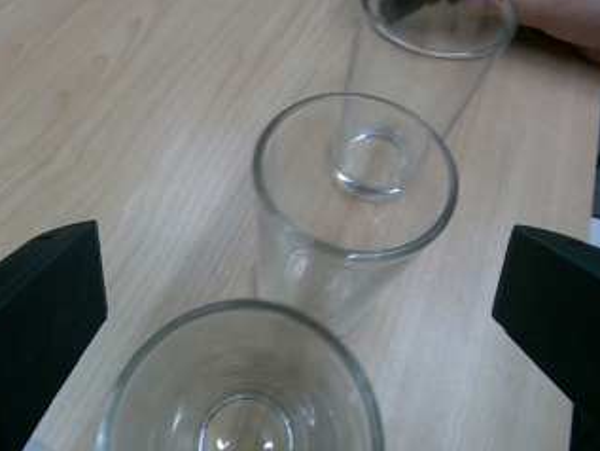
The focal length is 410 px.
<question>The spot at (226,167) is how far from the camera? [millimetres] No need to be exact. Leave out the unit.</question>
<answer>258</answer>
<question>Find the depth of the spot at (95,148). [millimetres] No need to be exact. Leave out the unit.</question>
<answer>255</answer>
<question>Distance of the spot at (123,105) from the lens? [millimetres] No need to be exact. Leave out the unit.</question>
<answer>275</answer>
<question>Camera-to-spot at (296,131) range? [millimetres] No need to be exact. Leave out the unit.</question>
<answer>146</answer>
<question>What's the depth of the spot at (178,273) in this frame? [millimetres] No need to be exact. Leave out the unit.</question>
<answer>220</answer>
